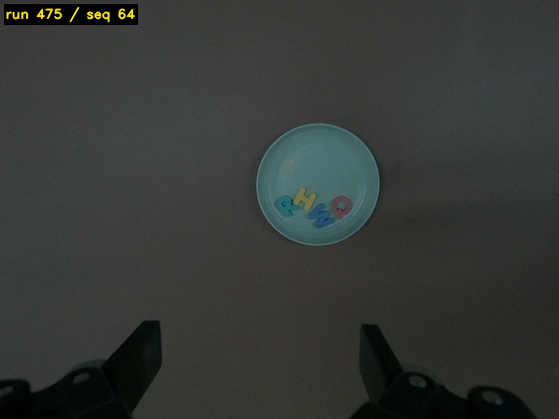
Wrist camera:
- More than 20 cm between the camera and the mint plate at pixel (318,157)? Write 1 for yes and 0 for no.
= 1
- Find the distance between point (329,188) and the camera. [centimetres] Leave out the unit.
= 57.2
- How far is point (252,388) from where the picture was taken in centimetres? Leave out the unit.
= 65.1
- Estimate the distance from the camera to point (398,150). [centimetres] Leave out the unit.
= 56.1
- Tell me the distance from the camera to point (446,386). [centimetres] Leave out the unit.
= 63.6
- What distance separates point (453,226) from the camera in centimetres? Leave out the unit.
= 58.0
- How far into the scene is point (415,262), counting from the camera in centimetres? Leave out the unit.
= 59.4
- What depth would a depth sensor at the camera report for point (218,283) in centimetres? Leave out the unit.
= 61.5
